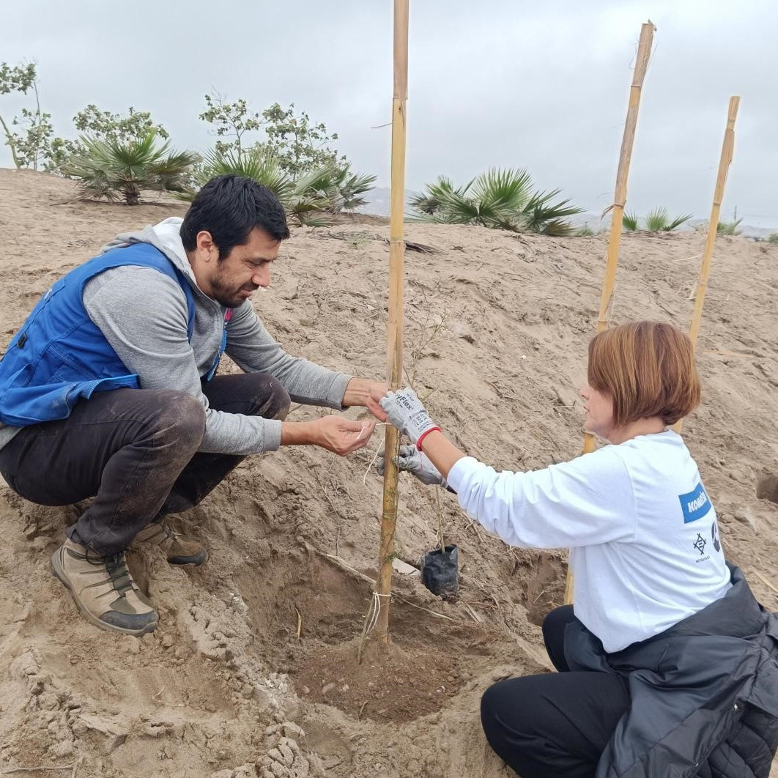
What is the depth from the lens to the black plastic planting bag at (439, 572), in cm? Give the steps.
Edges: (445, 545), (445, 600)
Physical span across the view: about 21.5 cm
Apparent span = 600 - 545 = 55 px
Focal length: about 690 px
Distance = focal length * physical span / apparent span = 690 * 21.5 / 55 = 269.7 cm
